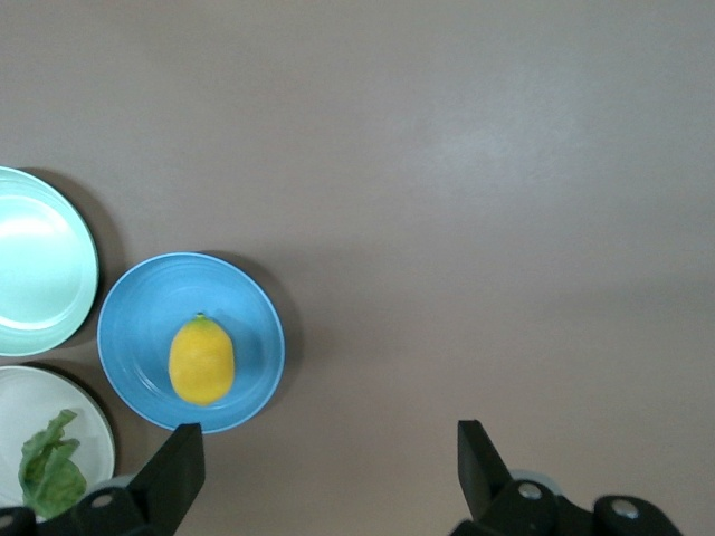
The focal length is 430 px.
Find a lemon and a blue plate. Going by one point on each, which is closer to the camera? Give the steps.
Lemon: at (202, 369), depth ≈ 41.5 cm
Blue plate: at (162, 293), depth ≈ 46.1 cm
Depths: 41.5 < 46.1
Answer: lemon
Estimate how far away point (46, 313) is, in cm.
46.4
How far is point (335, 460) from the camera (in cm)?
49.3
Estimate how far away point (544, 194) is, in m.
0.437
